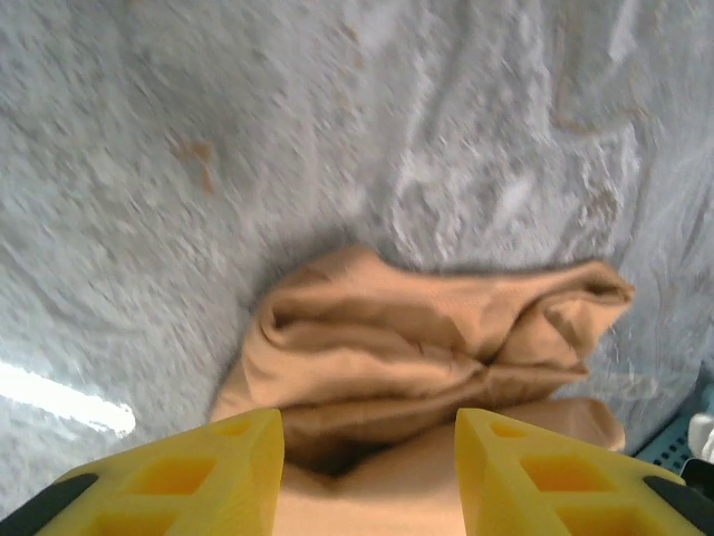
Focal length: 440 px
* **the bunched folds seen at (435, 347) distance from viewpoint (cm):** 18.2
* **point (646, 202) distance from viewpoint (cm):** 22.8
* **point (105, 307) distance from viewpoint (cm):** 10.9
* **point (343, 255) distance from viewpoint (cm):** 13.2
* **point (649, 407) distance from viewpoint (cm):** 47.9
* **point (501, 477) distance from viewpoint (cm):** 6.3
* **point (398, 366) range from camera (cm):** 15.5
